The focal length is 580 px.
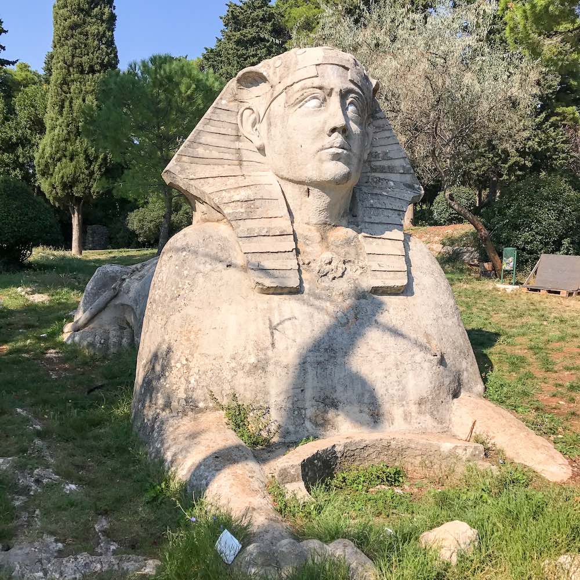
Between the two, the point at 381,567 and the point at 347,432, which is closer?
the point at 381,567

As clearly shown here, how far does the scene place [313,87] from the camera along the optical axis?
4.00 meters

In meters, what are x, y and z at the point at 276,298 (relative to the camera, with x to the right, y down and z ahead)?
(-0.09, 0.06, 3.97)

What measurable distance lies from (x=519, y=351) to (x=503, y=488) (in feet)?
14.5

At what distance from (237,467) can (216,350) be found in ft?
2.88

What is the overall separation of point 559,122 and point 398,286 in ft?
60.6

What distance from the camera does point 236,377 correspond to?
3.78 m

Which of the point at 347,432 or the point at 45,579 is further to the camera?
the point at 347,432

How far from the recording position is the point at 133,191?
16.8 metres

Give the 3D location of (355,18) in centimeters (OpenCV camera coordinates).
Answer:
(233, -967, 2052)

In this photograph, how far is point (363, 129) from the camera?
425cm

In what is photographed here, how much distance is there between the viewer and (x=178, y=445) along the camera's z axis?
11.6ft

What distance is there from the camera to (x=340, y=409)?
3789 mm

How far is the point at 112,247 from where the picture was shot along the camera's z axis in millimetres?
25797

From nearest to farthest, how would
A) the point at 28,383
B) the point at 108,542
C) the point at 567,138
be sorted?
the point at 108,542 < the point at 28,383 < the point at 567,138

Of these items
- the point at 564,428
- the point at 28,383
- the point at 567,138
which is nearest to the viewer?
the point at 564,428

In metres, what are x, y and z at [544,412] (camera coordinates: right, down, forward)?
(2.26, 1.09, 5.12)

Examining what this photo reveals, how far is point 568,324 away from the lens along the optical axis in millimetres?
8977

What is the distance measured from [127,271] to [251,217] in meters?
3.67

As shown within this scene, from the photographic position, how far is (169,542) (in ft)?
9.36

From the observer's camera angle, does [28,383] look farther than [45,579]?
Yes

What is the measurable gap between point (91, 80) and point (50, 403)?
17.2 meters

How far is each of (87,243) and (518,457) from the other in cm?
2459
